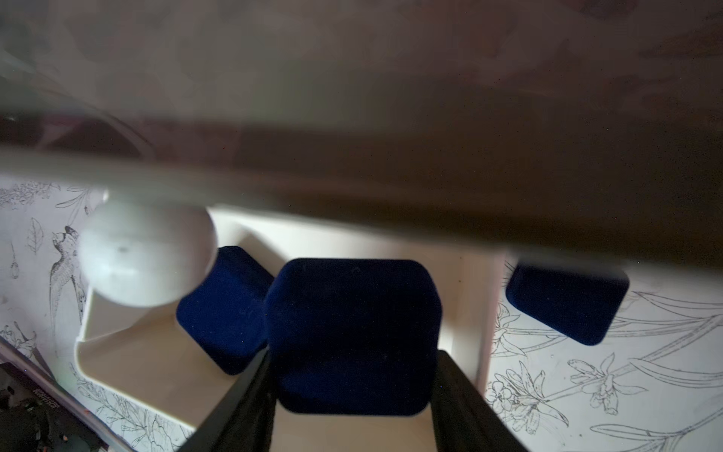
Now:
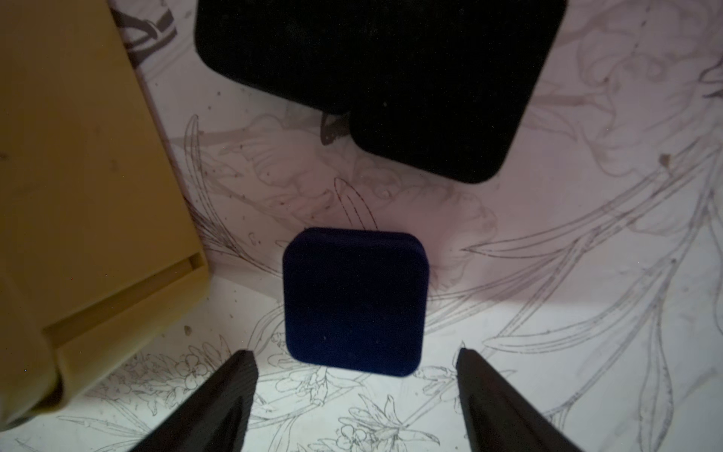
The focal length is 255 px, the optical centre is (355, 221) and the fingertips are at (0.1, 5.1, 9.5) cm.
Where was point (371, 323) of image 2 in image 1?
[581, 302]
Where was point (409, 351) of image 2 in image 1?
[599, 329]
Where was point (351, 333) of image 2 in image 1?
[565, 303]
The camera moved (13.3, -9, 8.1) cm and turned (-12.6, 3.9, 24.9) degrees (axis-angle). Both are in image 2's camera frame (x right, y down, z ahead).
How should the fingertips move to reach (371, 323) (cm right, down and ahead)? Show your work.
In image 1: (581, 302)
Lens distortion: small
Without the rotation = (581, 302) rotated by (12.6, -3.9, -24.9) degrees = (552, 151)
Parallax in x = 552 - 371 = 181 px
Pixels from centre = 552 - 355 = 197 px
Depth = (focal length · move right - pixels from centre · move ahead) / parallax = (255 · 13.3 - 197 · 8.1) / 181 = (3391.5 - 1595.7) / 181 = 1795.8 / 181 = 9.9 cm
Right of the camera ≈ 0.6 cm
Down from the camera ≈ 3.7 cm
From the fingertips = (right, down, depth) - fingertips = (0.6, 3.7, 9.9) - (0.1, 5.1, 9.5) = (0.5, -1.4, 0.4) cm
Between the fingers? maybe
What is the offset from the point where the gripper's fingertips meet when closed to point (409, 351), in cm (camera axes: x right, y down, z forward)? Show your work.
In image 1: (599, 329)
Lens distortion: small
Without the rotation = (599, 329) rotated by (12.6, -3.9, -24.9) degrees = (573, 167)
Parallax in y = 167 - 351 = -184 px
Pixels from centre = 167 - 221 = -54 px
Depth = (focal length · move down - pixels from centre · move ahead) / parallax = (255 · (-9) - (-54) · 8.1) / (-184) = (-2295 - (-437.4)) / (-184) = -1857.6 / (-184) = 10.1 cm
Right of the camera ≈ 2.1 cm
Down from the camera ≈ 4.8 cm
From the fingertips = (right, down, depth) - fingertips = (2.1, 4.8, 10.1) - (0.1, 5.1, 9.5) = (2.0, -0.3, 0.6) cm
Between the fingers? maybe
